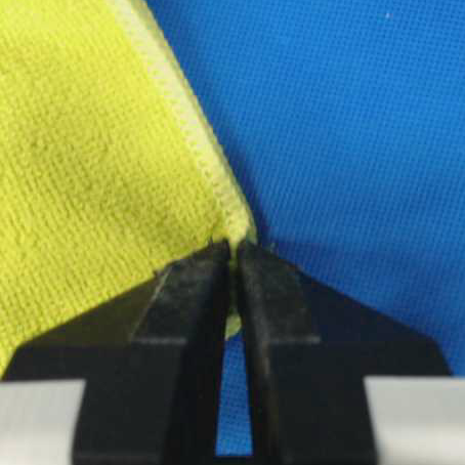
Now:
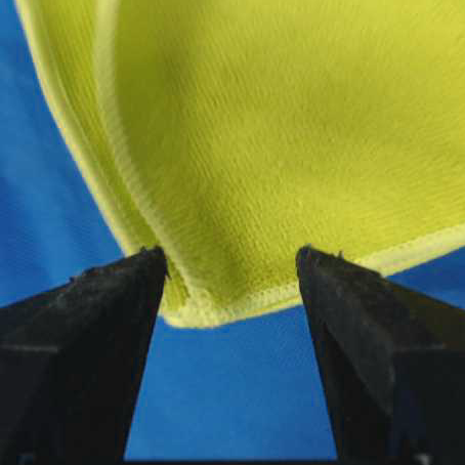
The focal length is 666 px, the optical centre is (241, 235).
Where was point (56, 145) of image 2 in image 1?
out of view
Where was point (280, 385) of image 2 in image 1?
out of view
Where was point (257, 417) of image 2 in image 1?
out of view
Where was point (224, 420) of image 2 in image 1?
out of view
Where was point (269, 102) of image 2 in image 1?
out of view
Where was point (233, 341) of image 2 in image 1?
out of view
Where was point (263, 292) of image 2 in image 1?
out of view
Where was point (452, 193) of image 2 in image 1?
out of view
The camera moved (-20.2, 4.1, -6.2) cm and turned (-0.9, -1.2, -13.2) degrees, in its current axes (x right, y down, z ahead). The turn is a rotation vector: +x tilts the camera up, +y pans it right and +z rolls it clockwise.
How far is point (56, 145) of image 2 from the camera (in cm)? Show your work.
In image 1: out of view, so can't triangulate
Depth: about 23.9 cm
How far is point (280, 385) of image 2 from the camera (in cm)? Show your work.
In image 1: out of view, so can't triangulate
Depth: about 23.8 cm
